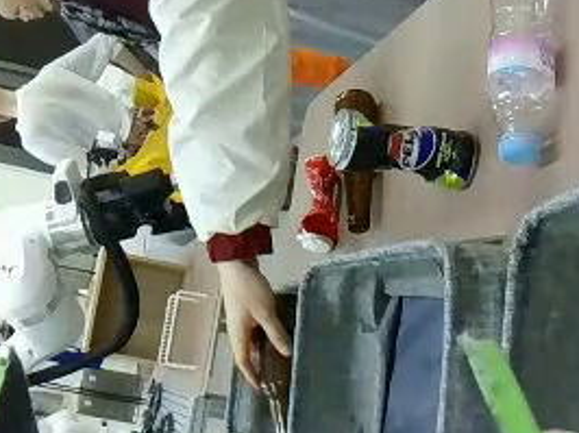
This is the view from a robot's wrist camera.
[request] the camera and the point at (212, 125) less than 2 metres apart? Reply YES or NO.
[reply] YES.
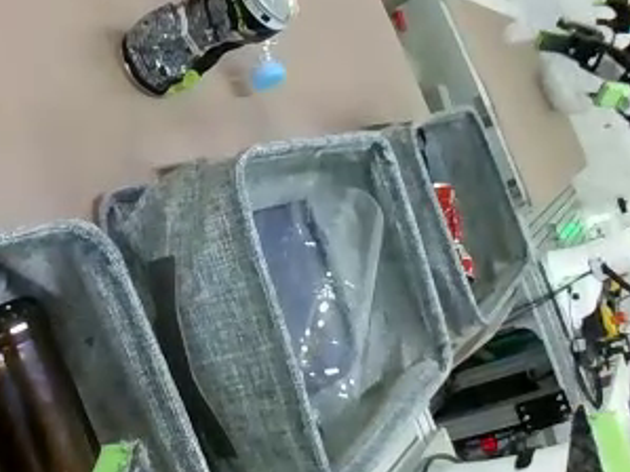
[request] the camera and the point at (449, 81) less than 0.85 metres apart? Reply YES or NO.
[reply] NO.
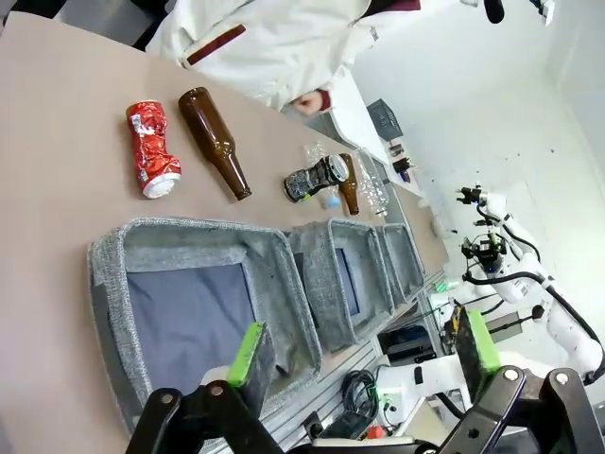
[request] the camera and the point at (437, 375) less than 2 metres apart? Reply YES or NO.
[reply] YES.
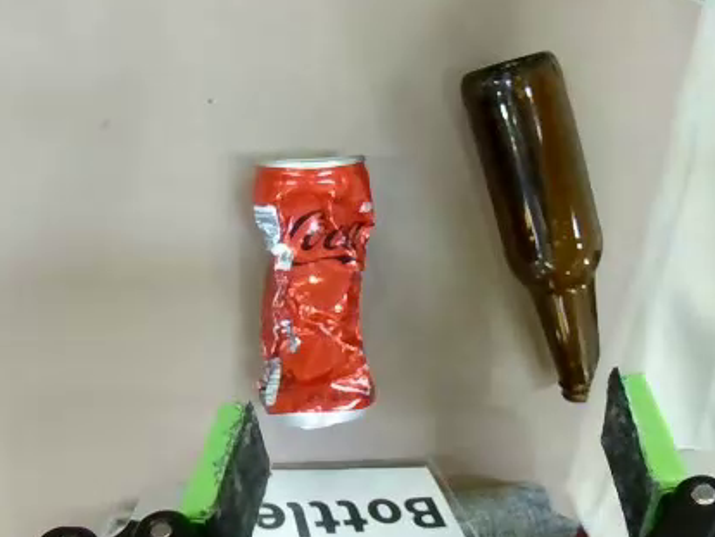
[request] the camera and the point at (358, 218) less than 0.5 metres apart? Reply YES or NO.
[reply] YES.
